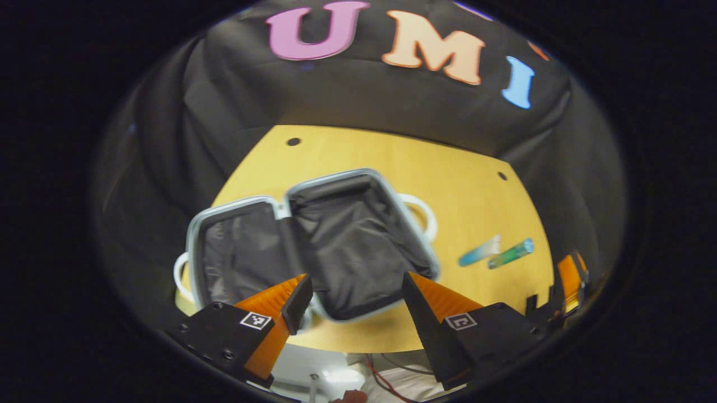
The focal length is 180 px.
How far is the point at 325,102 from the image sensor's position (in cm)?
51.1

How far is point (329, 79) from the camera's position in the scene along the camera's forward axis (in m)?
0.423

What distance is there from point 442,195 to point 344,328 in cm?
44.1

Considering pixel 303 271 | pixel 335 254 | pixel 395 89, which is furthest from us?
pixel 395 89

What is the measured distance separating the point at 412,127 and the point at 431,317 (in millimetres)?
652

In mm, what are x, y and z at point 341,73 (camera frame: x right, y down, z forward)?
(-52, -450, 397)

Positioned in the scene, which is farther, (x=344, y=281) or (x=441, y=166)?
(x=441, y=166)

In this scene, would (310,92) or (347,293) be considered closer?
(347,293)

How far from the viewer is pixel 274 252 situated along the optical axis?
0.290 meters

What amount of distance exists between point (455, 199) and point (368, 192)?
26.0cm

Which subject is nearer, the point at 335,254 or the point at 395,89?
the point at 335,254

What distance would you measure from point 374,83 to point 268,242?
55.8 cm

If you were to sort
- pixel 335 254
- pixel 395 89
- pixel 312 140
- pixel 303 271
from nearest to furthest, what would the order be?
pixel 303 271
pixel 335 254
pixel 395 89
pixel 312 140

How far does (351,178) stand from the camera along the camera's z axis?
391 millimetres

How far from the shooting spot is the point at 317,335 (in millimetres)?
244

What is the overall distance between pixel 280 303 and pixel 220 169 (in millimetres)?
983

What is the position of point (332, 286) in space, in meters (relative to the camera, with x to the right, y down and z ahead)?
(-0.048, 0.169, 0.293)

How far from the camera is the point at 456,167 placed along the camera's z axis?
0.551 meters

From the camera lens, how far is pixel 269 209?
1.090 ft

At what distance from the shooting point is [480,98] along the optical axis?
39.0cm

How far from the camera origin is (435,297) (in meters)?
0.092

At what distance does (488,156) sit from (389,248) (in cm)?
69.7

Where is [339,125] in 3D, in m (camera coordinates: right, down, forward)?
(-0.074, -0.343, 0.613)
